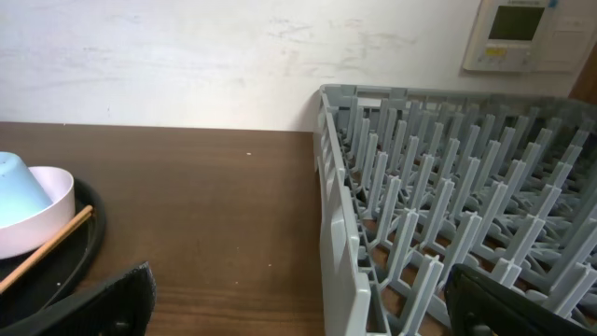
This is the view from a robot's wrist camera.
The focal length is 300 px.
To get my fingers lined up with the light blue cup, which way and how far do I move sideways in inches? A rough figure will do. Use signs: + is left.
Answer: 11
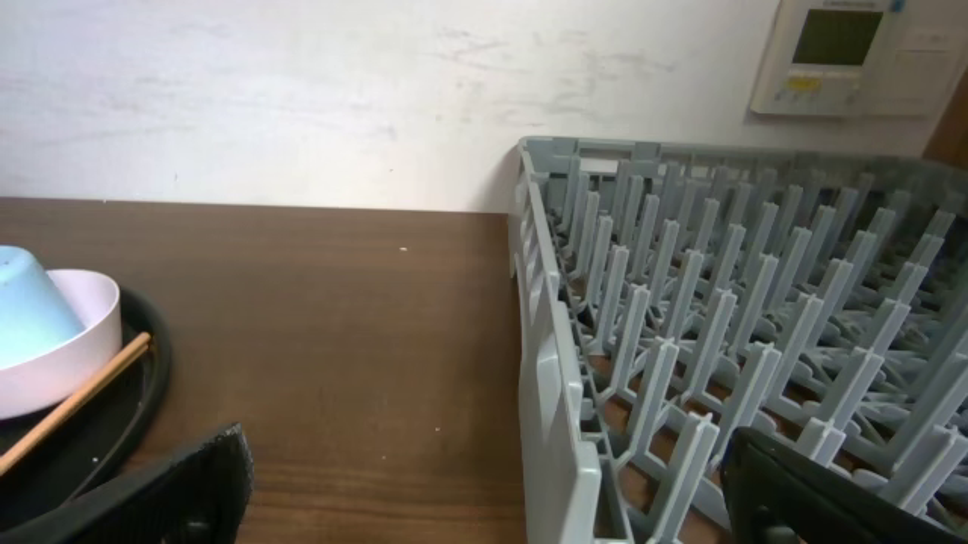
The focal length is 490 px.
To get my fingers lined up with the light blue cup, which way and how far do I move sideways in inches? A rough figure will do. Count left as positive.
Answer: 11
